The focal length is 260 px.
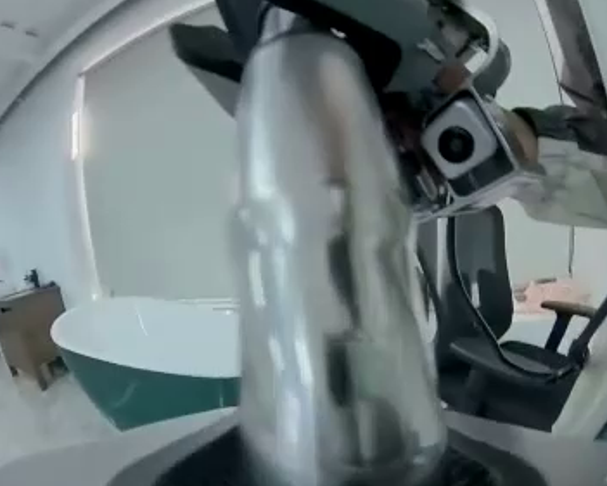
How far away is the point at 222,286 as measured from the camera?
1.719 m

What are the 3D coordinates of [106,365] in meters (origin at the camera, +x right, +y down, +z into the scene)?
(-0.777, 0.443, 0.819)

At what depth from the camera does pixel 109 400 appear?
0.860 meters

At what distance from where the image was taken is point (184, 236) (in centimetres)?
176.8

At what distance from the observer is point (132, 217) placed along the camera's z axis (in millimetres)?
1871

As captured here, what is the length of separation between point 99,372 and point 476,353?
131.4 cm

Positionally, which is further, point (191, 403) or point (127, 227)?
point (127, 227)

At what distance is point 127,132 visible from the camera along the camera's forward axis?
183.7cm

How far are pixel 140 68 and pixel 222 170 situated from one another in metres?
1.226

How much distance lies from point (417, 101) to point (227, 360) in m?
0.955

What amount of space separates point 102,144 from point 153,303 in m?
1.489

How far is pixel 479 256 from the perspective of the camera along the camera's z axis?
88.5 cm

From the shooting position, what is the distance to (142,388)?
0.814 m

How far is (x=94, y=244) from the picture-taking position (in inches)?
78.59

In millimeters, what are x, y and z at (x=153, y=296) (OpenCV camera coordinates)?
(-1170, 384, 1862)

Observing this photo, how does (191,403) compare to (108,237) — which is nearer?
(191,403)

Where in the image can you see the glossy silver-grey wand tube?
(322,312)

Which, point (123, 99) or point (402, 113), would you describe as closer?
point (402, 113)
